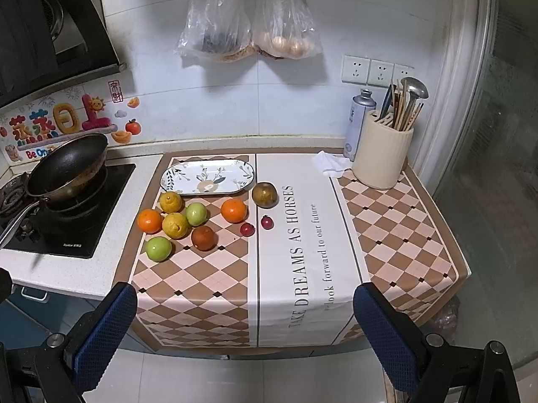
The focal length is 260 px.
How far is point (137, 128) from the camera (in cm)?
83.0
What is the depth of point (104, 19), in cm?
53.4
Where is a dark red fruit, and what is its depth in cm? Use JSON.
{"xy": [247, 228], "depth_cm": 61.5}
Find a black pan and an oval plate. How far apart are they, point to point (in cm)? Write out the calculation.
Black pan: at (65, 172), depth ≈ 73.4 cm
Oval plate: at (196, 177), depth ≈ 76.7 cm
Gap across the image ≈ 47.3 cm
Depth gap = 76.7 - 73.4 = 3.3 cm
Distance = √(gap across the image² + depth gap²) = √(47.3² + 3.3²) = 47.4 cm
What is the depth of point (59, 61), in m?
0.545
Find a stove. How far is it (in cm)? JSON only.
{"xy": [67, 228], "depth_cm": 63.8}
